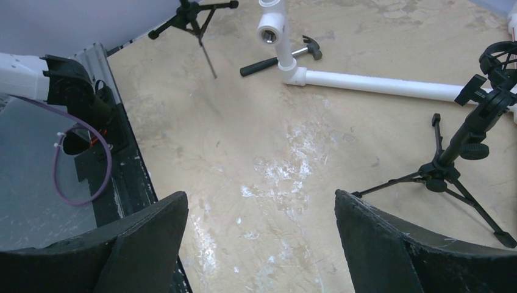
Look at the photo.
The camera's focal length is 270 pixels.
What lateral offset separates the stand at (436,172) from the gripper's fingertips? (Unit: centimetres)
21.4 cm right.
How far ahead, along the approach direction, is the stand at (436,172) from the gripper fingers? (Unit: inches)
4.6 in in the pointing direction.
